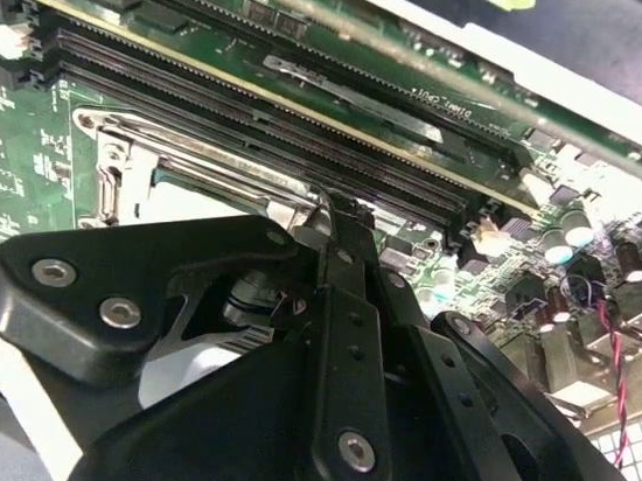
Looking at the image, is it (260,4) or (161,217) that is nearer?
(260,4)

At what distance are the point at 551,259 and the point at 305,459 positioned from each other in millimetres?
122

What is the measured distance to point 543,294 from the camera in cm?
16.5

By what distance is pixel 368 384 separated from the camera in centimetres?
7.5

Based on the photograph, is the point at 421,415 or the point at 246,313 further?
the point at 246,313

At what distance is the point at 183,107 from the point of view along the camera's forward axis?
5.52 inches

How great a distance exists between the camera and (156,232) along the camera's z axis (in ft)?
0.297

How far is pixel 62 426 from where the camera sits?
0.061 m

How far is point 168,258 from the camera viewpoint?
0.085 meters

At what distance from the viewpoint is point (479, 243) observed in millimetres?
141

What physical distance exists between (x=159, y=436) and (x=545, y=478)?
0.072m

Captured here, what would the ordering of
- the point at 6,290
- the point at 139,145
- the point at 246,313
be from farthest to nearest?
the point at 139,145 > the point at 246,313 > the point at 6,290

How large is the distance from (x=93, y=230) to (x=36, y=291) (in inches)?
0.77

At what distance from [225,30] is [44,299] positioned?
0.084 metres

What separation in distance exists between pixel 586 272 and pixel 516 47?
0.127 meters

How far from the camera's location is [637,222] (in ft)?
0.486

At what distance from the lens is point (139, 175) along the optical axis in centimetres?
15.8

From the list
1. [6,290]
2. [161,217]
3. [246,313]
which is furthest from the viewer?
[161,217]

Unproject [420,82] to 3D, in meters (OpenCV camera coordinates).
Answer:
(0.027, -0.043, 0.127)

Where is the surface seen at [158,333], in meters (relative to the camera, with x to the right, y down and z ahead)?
(-0.025, 0.014, 0.070)

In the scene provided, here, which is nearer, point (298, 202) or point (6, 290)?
point (6, 290)

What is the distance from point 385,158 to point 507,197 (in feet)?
0.151

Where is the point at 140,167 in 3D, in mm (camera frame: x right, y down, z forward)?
(-61, -25, 156)
